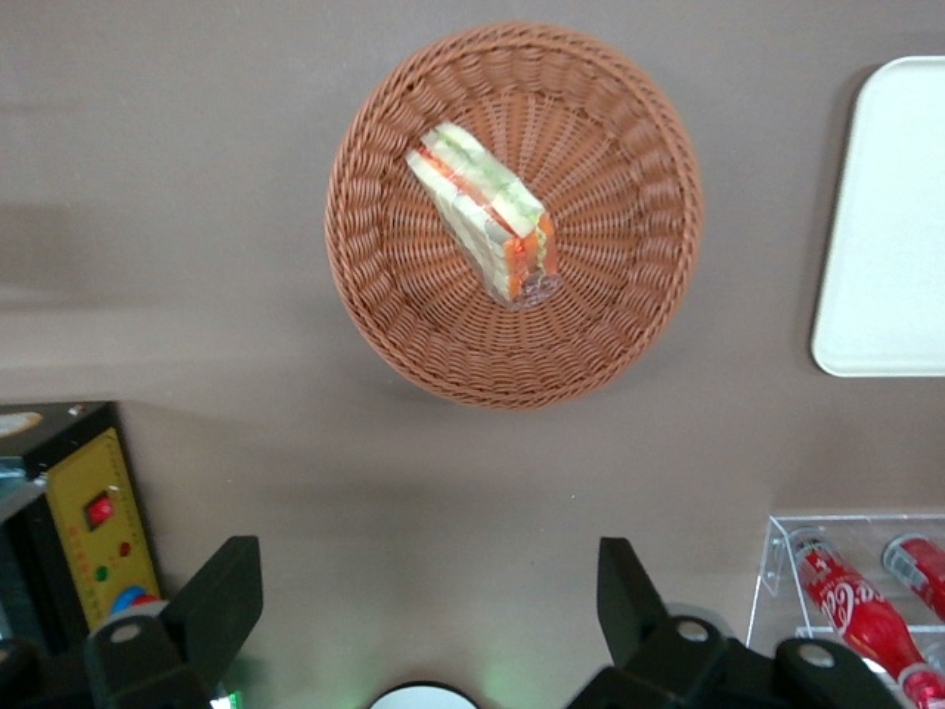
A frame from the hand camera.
Input: A snug case is made for the reddish-brown wicker basket near (620, 281) and another for the sandwich. Which case should the gripper reach for to store the reddish-brown wicker basket near (620, 281), the bigger box or the smaller box?
Output: the bigger box
Input: If someone wrote a plus sign in front of their answer for the length of the reddish-brown wicker basket near (620, 281) minus the length of the sandwich, did they err?
Output: no
